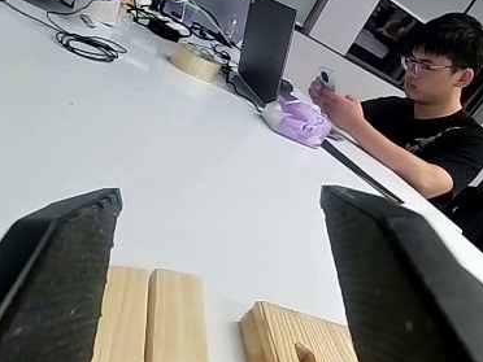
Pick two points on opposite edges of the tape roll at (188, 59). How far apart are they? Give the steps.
Physical size ≈ 10.7 cm
Edges: (174, 51), (217, 72)
Size in the image = √((217 - 174)² + (72 - 51)²) = 48 px
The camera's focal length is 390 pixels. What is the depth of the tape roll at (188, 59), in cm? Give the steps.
Depth = focal length · physical size / size in the image = 390 · 10.7 / 48 = 86.9 cm
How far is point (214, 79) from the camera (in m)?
0.962
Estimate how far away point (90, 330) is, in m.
0.083
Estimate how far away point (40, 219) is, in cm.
7.3
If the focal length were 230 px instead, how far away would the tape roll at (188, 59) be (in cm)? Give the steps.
Depth = focal length · physical size / size in the image = 230 · 10.7 / 48 = 51.3 cm
